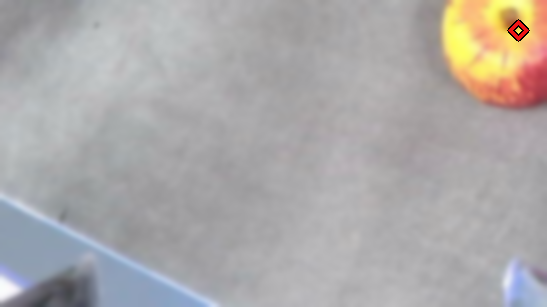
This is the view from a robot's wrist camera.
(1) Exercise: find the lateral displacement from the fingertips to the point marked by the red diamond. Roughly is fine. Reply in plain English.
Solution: Lining my fingers up with the point marked by the red diamond takes a sideways move of 99 mm to the right.
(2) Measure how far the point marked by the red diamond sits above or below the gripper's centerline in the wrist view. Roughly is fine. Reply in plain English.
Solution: In gripper coordinates, the vertical delta from the gripper's pointing axis to the point marked by the red diamond is 29 mm up.
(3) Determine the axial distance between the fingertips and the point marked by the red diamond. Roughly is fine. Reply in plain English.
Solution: Counting only the direction the gripper points, the point marked by the red diamond is ahead of the jaw tips by 166 mm.
